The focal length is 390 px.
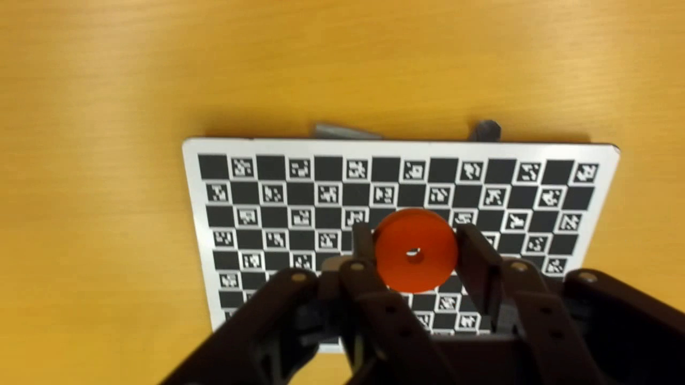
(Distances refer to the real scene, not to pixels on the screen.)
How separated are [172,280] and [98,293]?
66 mm

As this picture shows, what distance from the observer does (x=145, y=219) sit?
1.017ft

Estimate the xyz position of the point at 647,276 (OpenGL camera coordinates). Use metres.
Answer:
(0.255, -0.069, -0.330)

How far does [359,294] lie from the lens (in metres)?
0.107

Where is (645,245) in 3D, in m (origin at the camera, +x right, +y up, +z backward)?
(0.244, -0.041, -0.318)

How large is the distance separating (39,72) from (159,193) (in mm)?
111

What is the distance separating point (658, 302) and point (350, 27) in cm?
22.1

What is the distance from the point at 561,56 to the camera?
10.38 inches

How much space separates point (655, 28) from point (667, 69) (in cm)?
3.0

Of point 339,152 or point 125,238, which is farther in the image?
point 125,238

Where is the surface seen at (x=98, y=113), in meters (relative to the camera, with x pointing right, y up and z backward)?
(-0.174, 0.058, -0.278)

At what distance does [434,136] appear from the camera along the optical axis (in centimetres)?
28.5

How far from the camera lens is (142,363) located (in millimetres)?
366

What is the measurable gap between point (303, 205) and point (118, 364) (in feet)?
0.816

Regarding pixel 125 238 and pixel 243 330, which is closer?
pixel 243 330

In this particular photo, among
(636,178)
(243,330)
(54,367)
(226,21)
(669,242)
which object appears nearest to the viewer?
(243,330)

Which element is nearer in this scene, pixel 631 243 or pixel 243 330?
pixel 243 330

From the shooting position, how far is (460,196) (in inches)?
11.17

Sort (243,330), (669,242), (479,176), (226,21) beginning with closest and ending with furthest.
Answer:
(243,330) < (226,21) < (479,176) < (669,242)

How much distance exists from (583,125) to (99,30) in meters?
0.338

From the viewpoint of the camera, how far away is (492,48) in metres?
0.262

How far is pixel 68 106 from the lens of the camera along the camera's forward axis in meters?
0.277

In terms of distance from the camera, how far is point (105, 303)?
339 millimetres
